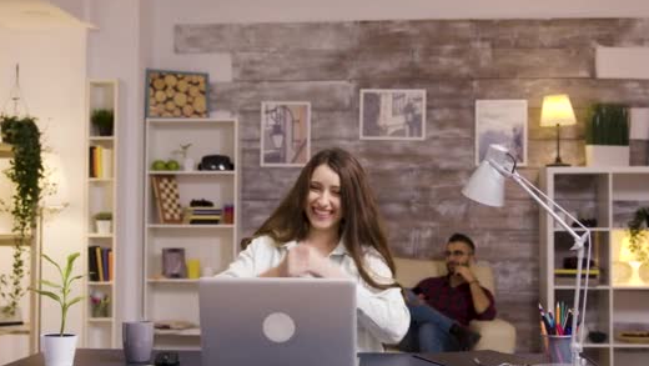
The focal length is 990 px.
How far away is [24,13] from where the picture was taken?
6.19m

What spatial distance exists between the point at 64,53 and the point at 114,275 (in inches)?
60.4

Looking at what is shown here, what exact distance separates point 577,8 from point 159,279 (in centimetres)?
339

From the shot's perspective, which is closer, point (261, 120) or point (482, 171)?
point (482, 171)

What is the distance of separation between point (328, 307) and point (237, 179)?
14.4ft

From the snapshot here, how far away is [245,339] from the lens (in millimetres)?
2418

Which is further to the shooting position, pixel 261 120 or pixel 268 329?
pixel 261 120

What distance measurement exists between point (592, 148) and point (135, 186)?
3025mm

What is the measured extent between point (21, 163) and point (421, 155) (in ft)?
8.57

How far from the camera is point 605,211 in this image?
21.0ft

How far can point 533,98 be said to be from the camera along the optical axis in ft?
22.1

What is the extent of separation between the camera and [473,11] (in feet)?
22.3

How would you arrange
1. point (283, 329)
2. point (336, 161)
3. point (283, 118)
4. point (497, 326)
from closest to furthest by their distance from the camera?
point (283, 329) < point (336, 161) < point (497, 326) < point (283, 118)

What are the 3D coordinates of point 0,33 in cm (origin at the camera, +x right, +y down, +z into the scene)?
(-214, -99, 654)

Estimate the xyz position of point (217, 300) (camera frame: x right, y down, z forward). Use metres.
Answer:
(-0.26, 0.29, 2.42)

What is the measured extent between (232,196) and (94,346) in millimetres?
1366

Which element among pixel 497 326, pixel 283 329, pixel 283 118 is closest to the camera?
pixel 283 329

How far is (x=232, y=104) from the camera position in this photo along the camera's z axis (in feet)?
22.7

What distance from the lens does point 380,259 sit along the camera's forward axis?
3003 mm

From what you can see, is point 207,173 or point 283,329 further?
point 207,173

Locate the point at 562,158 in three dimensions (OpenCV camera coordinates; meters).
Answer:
(1.61, -0.17, 6.71)

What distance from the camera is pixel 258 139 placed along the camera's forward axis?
6.89 metres

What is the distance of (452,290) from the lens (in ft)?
20.1
